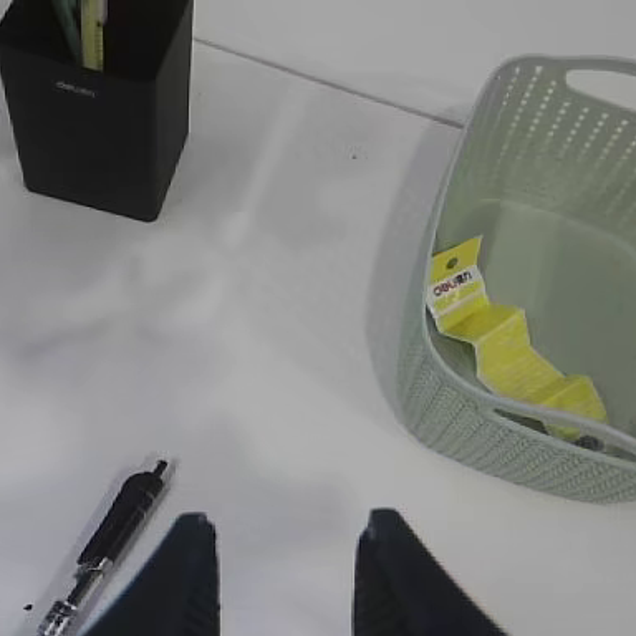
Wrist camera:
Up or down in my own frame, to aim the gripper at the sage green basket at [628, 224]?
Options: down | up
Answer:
down
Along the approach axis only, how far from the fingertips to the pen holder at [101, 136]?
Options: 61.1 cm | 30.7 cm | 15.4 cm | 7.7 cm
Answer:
30.7 cm
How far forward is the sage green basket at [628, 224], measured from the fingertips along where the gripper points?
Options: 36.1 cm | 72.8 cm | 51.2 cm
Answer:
36.1 cm
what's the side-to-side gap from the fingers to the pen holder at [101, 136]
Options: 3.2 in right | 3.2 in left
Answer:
3.2 in left
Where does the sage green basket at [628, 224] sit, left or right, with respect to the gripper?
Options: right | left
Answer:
right
